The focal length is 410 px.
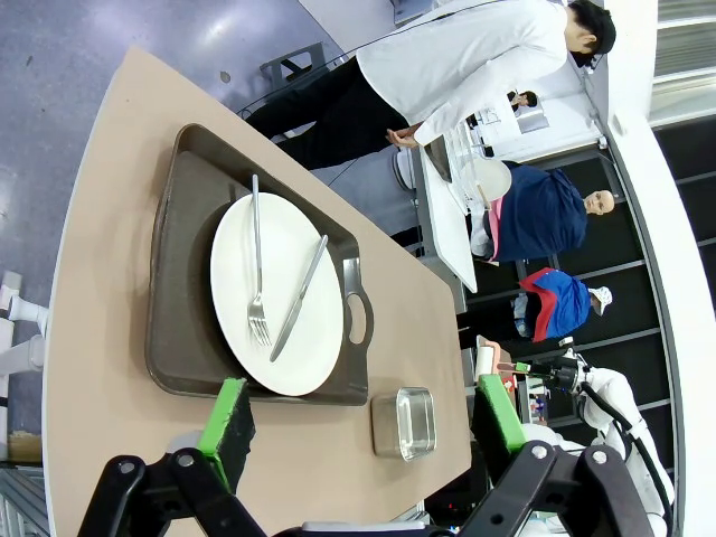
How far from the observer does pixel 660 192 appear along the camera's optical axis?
3641mm

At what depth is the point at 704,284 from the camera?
10.584ft

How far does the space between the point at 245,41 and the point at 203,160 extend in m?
2.024

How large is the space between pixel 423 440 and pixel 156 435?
0.577 metres

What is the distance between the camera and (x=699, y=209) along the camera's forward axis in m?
3.383

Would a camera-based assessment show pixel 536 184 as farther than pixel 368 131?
Yes

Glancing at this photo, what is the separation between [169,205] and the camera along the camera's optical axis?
0.381 m

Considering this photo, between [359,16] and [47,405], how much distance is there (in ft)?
12.249

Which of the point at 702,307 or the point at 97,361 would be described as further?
the point at 702,307

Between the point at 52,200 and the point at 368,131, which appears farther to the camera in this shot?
the point at 368,131

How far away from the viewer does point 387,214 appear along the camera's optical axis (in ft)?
10.589

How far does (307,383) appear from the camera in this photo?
497mm

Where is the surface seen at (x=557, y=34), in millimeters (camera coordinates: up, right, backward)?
(724, 603, -969)

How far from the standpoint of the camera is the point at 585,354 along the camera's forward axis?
13.440ft

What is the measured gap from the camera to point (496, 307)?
318.7 cm

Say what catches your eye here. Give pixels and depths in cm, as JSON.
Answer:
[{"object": "tray", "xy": [180, 303], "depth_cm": 37.4}]

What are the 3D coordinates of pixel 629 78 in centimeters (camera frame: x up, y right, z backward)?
(204.8, 284.4, -322.3)

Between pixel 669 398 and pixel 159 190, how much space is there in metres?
4.926
